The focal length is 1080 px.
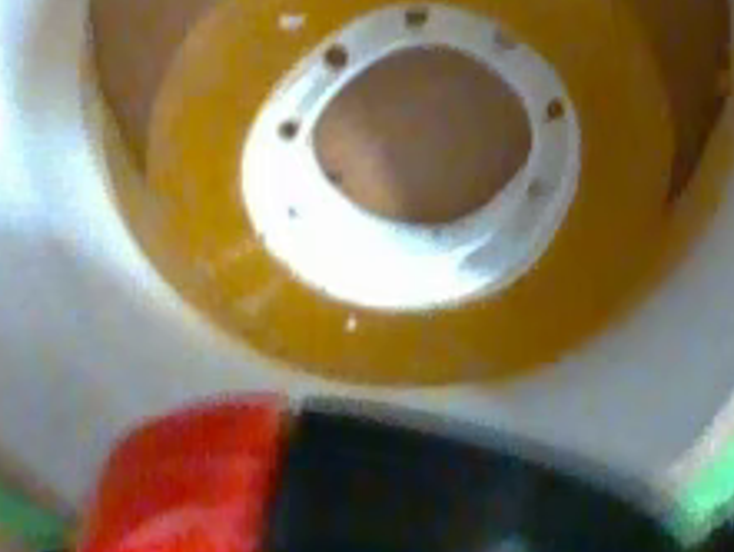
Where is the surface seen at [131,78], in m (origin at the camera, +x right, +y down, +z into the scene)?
(-0.026, -0.023, 0.131)

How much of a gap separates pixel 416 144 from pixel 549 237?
0.070 ft

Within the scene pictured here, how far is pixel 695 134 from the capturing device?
11.8 centimetres

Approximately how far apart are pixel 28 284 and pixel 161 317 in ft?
0.049

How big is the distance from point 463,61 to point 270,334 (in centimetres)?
3.8

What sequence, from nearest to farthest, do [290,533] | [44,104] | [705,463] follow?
[290,533] < [705,463] < [44,104]

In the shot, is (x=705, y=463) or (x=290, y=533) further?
(x=705, y=463)

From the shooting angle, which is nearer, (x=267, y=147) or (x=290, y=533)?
(x=290, y=533)

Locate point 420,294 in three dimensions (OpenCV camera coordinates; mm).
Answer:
(7, 2, 127)

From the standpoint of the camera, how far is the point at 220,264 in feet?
0.419

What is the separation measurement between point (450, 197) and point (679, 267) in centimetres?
3.2

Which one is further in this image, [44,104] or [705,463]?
[44,104]

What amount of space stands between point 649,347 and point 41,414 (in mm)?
58

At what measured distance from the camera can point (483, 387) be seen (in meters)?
0.122

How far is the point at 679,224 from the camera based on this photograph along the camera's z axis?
0.116 metres

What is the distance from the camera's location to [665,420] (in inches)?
3.84

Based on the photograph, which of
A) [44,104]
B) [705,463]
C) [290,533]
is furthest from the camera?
[44,104]

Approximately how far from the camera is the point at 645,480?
94 millimetres

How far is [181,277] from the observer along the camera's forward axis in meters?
0.127

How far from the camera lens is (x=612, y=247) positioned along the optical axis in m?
0.119

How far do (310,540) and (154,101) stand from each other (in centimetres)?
7.8

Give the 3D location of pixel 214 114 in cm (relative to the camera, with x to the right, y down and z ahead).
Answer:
(-1.6, -1.7, 12.2)

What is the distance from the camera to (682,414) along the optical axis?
0.313 ft
